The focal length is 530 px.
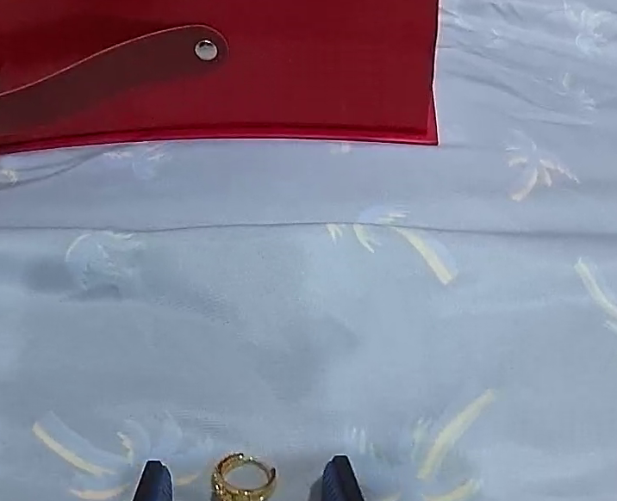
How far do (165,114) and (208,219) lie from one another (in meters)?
0.077

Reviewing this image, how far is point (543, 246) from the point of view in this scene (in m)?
0.180

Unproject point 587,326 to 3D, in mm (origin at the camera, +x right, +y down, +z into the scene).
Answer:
(90, 21, 155)

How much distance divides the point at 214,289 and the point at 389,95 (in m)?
0.121

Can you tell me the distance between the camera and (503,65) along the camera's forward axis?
0.305 m

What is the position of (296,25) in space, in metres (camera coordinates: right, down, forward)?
(-0.003, -0.093, 0.205)

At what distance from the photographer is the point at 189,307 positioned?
0.162 meters

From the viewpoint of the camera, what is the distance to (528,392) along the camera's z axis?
0.138 metres

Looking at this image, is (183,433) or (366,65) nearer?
(183,433)

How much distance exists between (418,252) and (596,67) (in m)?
0.254

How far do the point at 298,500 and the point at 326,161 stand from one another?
0.480 ft

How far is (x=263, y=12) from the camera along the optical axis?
20.2 centimetres

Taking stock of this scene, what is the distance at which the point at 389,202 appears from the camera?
20.4 centimetres

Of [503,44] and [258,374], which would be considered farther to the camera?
[503,44]

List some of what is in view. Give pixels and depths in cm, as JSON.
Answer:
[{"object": "glossy red open-topped cardboard box", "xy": [288, 52], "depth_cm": 21.6}, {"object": "dangling charm", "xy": [240, 489], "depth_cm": 12.0}, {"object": "pale blue palm-print bedsheet", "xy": [546, 328], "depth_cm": 15.4}]

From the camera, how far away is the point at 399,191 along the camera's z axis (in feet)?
0.687

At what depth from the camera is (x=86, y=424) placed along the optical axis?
0.440 ft

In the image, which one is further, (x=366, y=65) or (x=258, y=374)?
(x=366, y=65)
